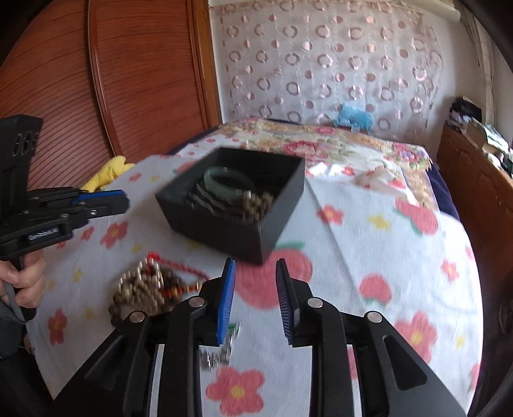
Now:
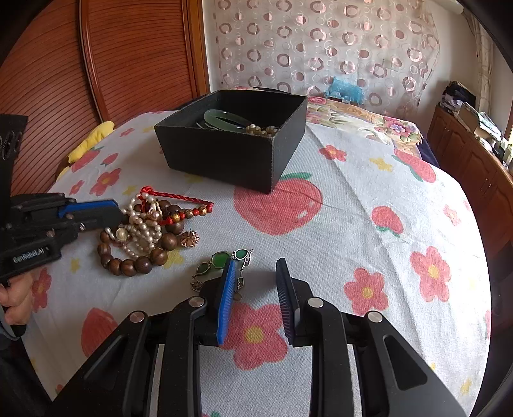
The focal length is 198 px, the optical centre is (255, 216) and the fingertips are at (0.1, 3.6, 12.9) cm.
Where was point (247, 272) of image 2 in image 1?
[235, 343]
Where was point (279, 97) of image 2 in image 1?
[277, 157]
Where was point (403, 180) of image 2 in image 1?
[400, 238]
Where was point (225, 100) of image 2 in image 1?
[225, 157]
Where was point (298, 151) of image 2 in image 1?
[296, 214]
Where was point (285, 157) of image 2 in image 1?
[279, 227]
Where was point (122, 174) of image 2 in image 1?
[130, 229]
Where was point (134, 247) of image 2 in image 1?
[139, 306]
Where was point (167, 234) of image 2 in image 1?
[169, 303]
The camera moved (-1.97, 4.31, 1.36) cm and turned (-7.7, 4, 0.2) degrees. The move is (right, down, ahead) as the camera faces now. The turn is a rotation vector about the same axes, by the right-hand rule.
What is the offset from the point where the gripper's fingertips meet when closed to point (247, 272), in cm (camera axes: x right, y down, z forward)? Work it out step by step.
In image 1: (235, 343)
Lens distortion: too large to triangulate
Estimated depth ~ 13.0 cm
Right of the camera = (x - centre x) * depth / focal length = (247 - 255) * 13.0 / 198 = -0.5 cm
Down from the camera = (y - centre y) * depth / focal length = (272 - 216) * 13.0 / 198 = 3.7 cm
From the fingertips = (right, down, depth) - fingertips = (-0.5, 3.7, 13.0) - (0.1, 3.6, 12.9) = (-0.6, 0.1, 0.1) cm
Between the fingers? yes
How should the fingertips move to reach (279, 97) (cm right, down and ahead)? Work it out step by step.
In image 1: (277, 157)
Lens distortion: too large to triangulate
Estimated depth ~ 21.3 cm
Right of the camera ~ 3.0 cm
Down from the camera ~ -14.7 cm
From the fingertips = (right, down, depth) - fingertips = (3.0, -14.7, 21.3) - (0.1, 3.6, 12.9) = (2.9, -18.3, 8.4) cm
Between the fingers? no
